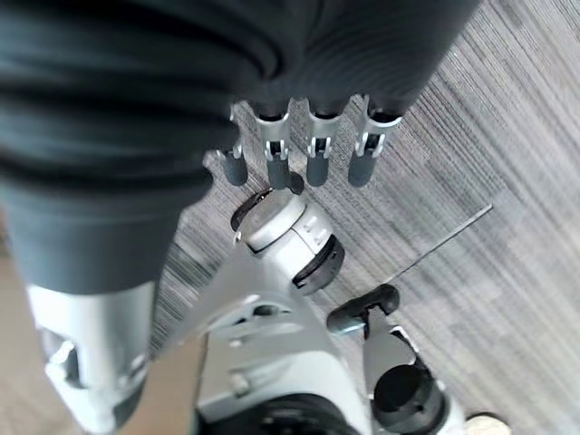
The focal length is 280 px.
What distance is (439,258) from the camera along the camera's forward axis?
0.566 metres

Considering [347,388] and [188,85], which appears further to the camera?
[347,388]

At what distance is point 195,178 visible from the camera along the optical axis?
0.061m

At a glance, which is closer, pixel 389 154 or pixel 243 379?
pixel 243 379

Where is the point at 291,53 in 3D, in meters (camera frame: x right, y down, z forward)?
(0.003, -0.039, 0.062)

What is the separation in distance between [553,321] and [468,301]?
0.561 ft

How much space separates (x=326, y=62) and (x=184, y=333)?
0.665ft

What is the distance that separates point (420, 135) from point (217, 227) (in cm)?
42.1

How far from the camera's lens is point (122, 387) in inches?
3.07

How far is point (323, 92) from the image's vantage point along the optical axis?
84 millimetres

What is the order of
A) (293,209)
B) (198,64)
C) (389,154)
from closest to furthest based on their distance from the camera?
(198,64), (293,209), (389,154)

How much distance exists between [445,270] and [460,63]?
0.367 metres

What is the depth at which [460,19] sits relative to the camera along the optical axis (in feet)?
0.234

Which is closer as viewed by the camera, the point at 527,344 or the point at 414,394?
the point at 414,394

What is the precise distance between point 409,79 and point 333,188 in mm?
472

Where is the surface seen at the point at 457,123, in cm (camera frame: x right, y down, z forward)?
(30.6, -18.5, 48.8)

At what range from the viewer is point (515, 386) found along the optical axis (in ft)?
2.059

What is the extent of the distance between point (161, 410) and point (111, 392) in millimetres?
94

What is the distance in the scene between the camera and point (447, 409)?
0.334m

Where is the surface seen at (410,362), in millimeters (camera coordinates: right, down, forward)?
(181, 177, 390)

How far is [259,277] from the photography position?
26.1cm

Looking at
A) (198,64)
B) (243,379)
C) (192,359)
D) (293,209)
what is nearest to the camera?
(198,64)

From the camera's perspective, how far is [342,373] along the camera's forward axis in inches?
6.90
